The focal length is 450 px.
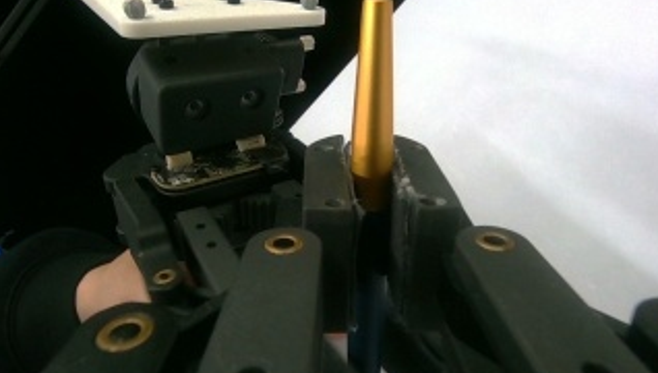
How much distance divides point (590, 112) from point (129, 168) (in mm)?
204

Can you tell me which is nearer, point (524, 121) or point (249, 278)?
point (249, 278)

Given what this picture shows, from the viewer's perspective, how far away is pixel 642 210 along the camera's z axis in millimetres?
168

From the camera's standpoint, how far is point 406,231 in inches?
3.30

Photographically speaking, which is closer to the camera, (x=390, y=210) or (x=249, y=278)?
(x=249, y=278)

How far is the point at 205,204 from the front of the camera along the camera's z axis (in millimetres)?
161

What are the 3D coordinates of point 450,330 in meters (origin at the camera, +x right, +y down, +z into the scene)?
(0.020, 0.024, 0.076)

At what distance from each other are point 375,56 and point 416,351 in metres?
0.07

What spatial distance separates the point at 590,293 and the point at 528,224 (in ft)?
0.14

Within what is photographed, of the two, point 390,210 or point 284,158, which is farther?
point 284,158

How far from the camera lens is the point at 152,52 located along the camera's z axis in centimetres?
15.5

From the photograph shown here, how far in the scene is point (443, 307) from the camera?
0.08m

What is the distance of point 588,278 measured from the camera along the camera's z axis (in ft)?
0.55

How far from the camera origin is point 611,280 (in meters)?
0.16

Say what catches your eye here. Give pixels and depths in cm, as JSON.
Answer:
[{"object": "pen", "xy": [373, 73], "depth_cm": 10.1}]

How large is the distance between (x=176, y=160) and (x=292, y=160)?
0.04 metres

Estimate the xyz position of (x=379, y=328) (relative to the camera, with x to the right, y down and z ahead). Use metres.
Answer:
(0.012, 0.033, 0.104)

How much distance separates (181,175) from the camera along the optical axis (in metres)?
0.16
